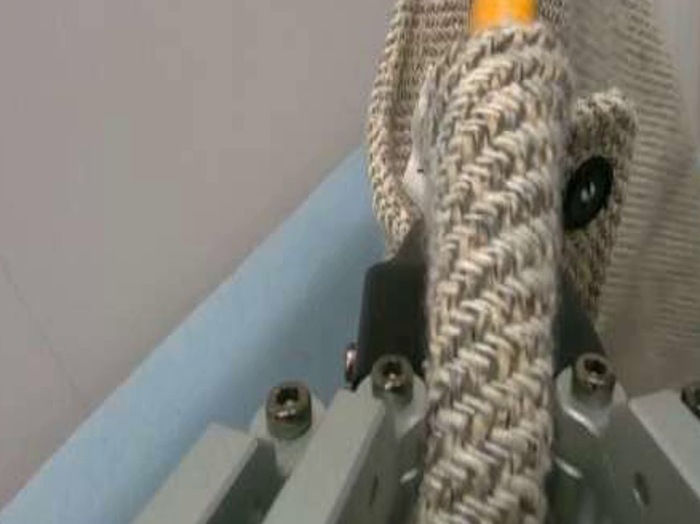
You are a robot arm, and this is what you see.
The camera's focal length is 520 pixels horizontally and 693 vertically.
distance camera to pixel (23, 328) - 0.50 m
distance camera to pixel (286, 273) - 0.61 m
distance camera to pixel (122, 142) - 0.55 m
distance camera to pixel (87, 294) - 0.54 m
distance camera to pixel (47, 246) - 0.51 m
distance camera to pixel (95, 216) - 0.54 m
